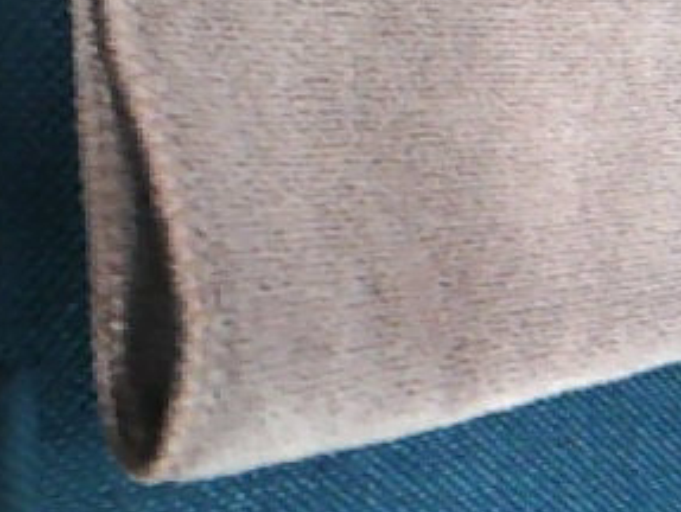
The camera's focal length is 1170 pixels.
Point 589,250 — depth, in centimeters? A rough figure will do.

19 cm

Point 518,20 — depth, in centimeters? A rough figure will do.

18 cm

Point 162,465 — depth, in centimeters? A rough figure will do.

16 cm

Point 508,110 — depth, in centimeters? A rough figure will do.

18 cm

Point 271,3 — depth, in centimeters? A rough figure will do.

16 cm

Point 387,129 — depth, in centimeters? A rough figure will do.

17 cm

